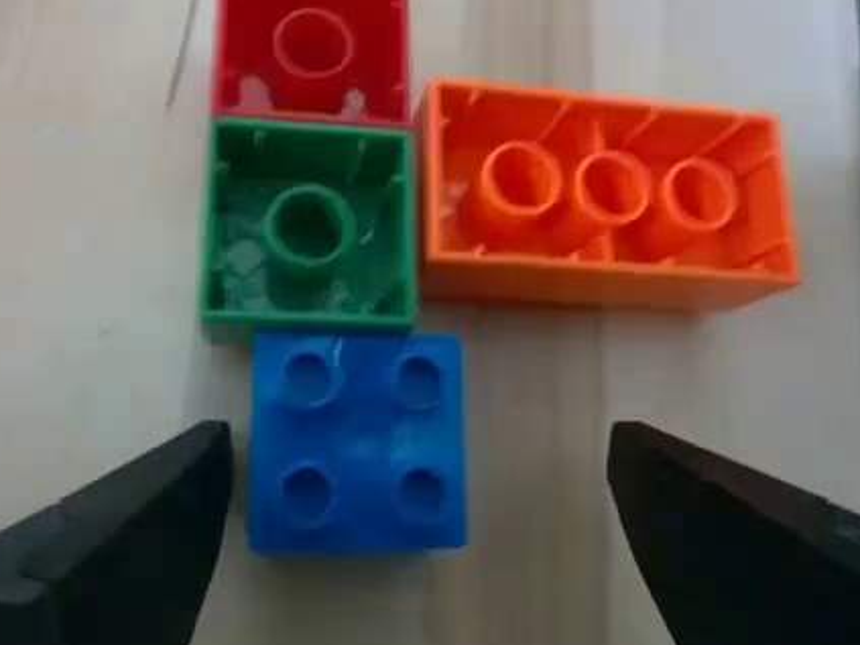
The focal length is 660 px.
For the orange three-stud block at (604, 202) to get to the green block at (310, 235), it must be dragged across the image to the left.
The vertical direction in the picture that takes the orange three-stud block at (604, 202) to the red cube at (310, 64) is up.
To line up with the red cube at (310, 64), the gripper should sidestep left.
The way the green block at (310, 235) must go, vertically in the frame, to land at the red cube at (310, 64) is up.
